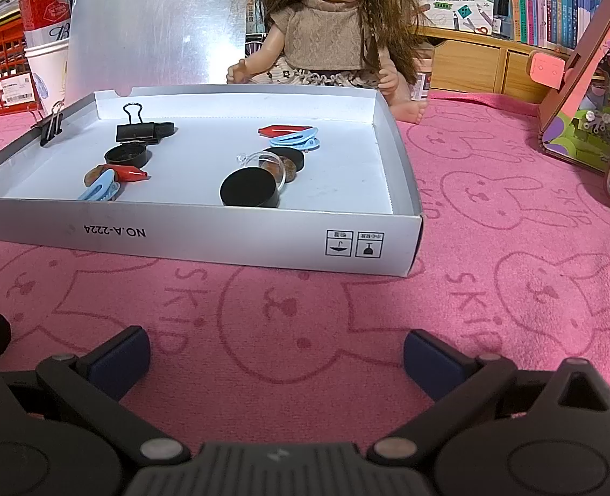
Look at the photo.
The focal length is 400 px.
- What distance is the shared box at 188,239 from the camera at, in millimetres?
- Roughly 191 mm.
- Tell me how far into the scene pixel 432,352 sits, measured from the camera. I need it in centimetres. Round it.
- Roughly 12 cm.
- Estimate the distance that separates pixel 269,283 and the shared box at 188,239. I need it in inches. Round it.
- Roughly 2 in.
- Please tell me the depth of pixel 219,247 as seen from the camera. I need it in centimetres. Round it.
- Roughly 19 cm.
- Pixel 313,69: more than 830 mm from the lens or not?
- No.
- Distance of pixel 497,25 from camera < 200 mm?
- No.
